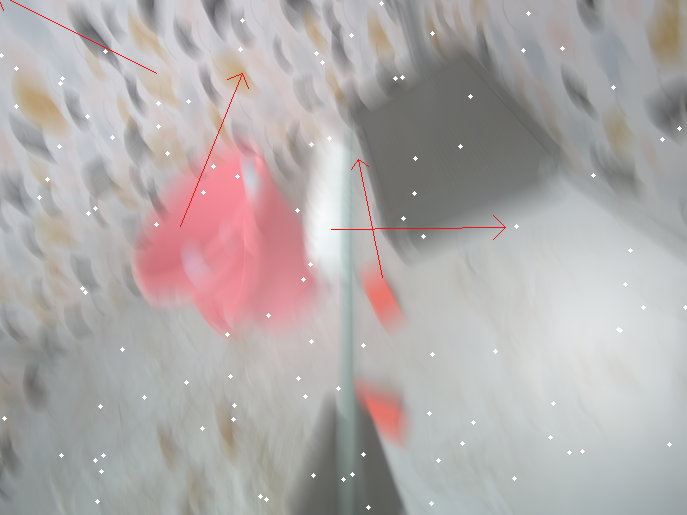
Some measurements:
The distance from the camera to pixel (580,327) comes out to 10.6 inches.
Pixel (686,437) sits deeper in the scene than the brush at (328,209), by 3.4 inches.
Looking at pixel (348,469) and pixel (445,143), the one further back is pixel (445,143).
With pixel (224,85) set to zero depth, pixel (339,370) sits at -7.5 inches.
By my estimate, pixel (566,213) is 12.7 inches from the camera.
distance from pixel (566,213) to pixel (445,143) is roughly 6.3 inches
